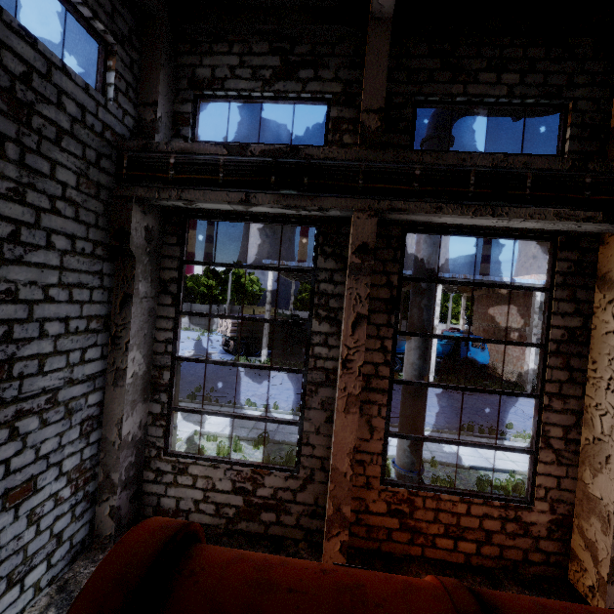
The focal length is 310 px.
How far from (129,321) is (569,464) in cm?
865

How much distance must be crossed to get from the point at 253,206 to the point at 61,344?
3.76m

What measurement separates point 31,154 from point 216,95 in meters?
3.84

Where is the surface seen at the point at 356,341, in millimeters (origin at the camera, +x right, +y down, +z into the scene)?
(861, 595, 5424)

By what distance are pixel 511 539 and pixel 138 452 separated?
7.51 meters

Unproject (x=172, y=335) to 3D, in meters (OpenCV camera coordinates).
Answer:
(-2.83, 0.60, 6.57)

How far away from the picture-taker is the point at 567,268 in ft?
19.2

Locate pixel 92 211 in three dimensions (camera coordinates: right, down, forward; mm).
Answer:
(-3566, -1586, 5180)

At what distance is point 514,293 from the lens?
1063 inches

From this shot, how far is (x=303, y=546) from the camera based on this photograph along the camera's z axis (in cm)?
624

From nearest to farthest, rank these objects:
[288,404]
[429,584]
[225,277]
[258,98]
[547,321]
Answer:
1. [429,584]
2. [547,321]
3. [258,98]
4. [288,404]
5. [225,277]

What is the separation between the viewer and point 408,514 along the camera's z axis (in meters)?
6.15

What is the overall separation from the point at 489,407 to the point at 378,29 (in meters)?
19.4

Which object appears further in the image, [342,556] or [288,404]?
[288,404]

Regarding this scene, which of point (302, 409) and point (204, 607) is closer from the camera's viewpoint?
point (204, 607)

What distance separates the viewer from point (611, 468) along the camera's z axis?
17.0ft

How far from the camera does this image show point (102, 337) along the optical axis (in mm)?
5655

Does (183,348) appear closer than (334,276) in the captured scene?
No

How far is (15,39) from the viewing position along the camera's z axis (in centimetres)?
379

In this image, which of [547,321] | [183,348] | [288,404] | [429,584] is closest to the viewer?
[429,584]

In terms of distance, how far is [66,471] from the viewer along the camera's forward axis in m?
5.14

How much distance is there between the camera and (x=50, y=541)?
4942 millimetres

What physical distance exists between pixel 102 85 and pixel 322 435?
750 cm
